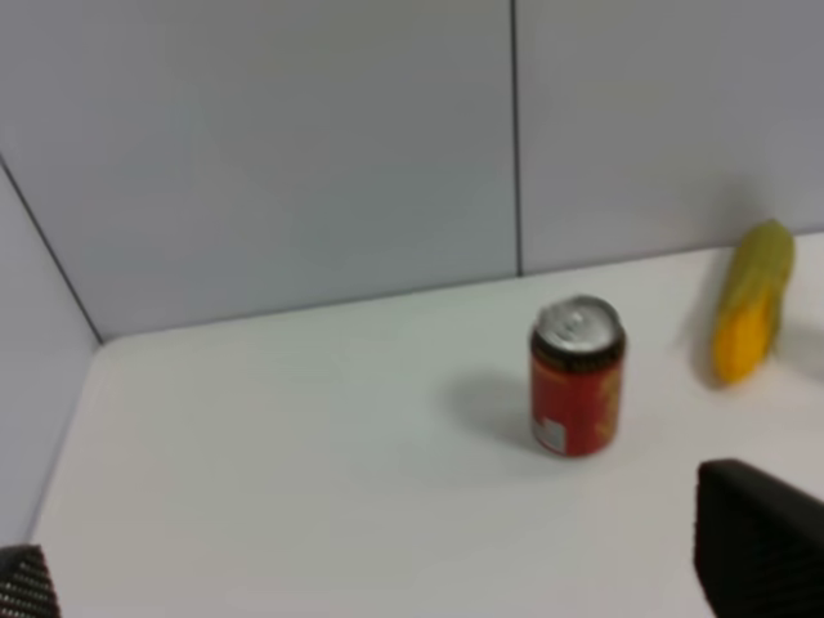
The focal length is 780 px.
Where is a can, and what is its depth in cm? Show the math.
Location: (580, 337)
Edges: (531, 376), (621, 376)
Span in pixels = 621 − 531 = 90 px
Actual span ≈ 5.8 cm
Distance from the camera = focal length × actual span / span in pixels = 780 × 5.8 / 90 = 50.3 cm
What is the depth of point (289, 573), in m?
0.514
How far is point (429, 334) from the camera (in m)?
0.670
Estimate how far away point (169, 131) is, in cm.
59.6
